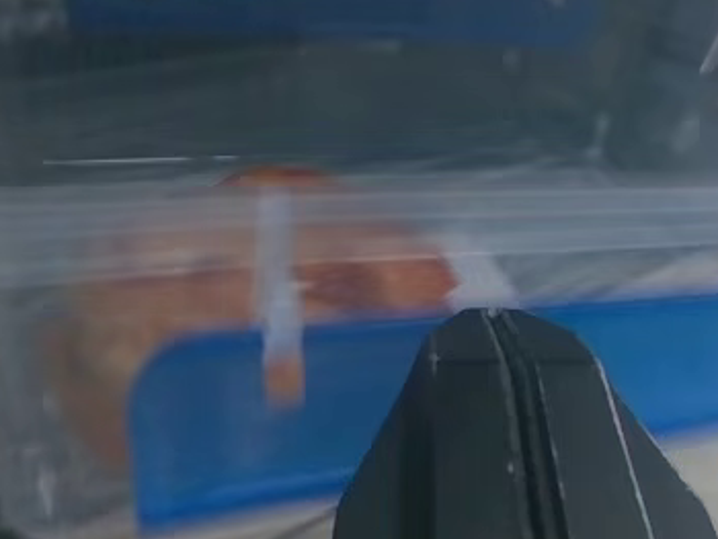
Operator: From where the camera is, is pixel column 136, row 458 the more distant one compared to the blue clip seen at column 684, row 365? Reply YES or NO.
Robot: NO
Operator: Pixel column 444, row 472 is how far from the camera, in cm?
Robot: 6.4 cm
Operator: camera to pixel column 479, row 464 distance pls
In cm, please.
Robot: 6.5 cm
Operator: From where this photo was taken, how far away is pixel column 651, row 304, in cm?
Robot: 12.9 cm
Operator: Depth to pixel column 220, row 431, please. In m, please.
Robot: 0.100 m
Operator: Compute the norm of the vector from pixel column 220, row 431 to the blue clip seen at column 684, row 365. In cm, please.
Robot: 7.5 cm
